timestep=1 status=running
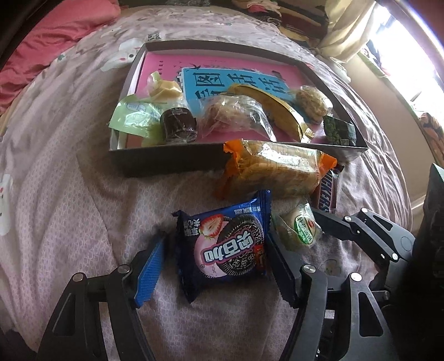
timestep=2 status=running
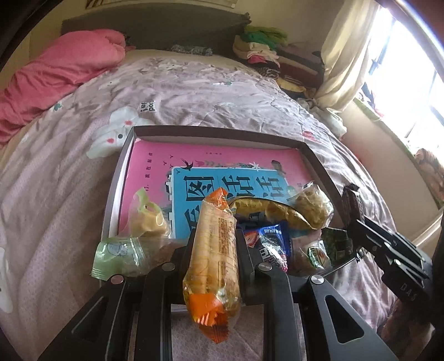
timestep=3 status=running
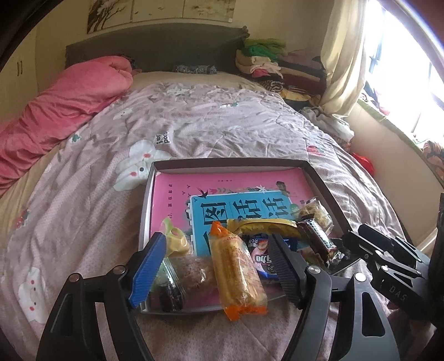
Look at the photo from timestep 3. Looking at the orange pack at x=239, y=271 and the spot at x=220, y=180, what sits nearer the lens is the orange pack at x=239, y=271.
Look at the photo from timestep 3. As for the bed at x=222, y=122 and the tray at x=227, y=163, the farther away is the bed.
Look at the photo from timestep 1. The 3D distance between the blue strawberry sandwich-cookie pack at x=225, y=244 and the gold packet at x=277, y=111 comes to 13.8 cm.
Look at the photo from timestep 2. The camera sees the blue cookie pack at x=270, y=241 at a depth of 14.3 cm.
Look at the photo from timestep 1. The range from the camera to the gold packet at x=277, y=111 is 15.5 cm.
